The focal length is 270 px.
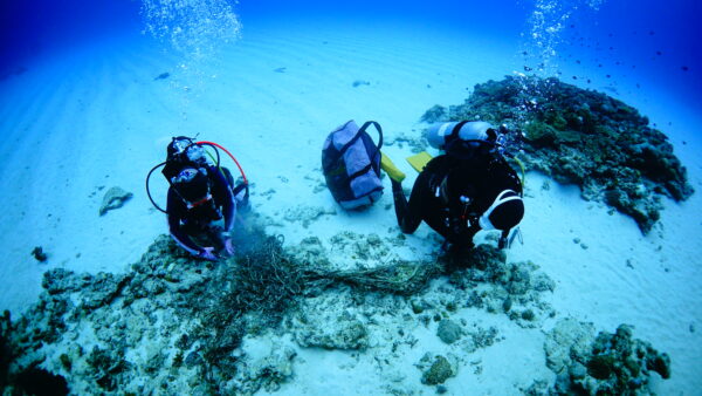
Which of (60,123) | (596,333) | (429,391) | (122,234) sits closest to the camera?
(429,391)

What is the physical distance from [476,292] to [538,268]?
1.21 metres

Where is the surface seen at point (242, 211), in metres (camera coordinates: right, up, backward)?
(-1.93, -0.24, -4.75)

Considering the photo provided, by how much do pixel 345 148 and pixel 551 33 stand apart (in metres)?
68.2

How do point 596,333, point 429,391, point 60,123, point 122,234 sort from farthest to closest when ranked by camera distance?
1. point 60,123
2. point 122,234
3. point 596,333
4. point 429,391

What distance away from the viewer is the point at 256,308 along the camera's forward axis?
135 inches

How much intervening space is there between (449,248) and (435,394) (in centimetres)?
181

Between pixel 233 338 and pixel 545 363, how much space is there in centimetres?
367

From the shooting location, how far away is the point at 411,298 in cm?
355

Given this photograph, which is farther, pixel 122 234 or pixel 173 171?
pixel 122 234

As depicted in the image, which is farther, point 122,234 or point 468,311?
point 122,234

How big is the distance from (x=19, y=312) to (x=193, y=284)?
2.72m

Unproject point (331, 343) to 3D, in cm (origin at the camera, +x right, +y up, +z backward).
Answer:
(-22, -168, -306)

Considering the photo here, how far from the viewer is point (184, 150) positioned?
11.1ft

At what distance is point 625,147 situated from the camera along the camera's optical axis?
6312 mm

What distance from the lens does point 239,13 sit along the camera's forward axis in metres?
32.5

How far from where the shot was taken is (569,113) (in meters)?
6.93

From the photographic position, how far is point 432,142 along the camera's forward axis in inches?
139

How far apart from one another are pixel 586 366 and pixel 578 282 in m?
1.36

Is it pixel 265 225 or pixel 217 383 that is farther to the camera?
pixel 265 225

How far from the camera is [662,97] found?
16.1 m

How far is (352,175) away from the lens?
4.12 m

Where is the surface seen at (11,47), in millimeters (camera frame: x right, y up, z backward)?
(-44997, 19904, -35188)
